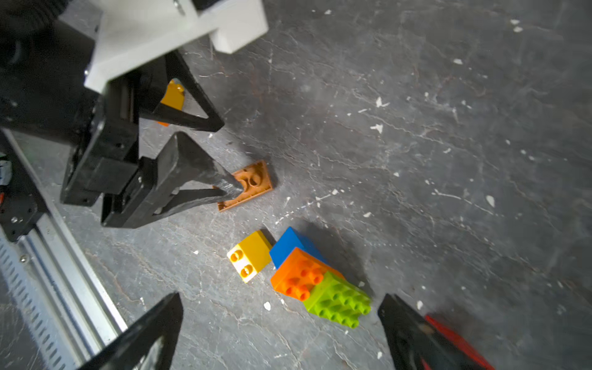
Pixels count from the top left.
> In this image, is the yellow brick @ x=251, y=254 narrower than 9 centimetres?
Yes
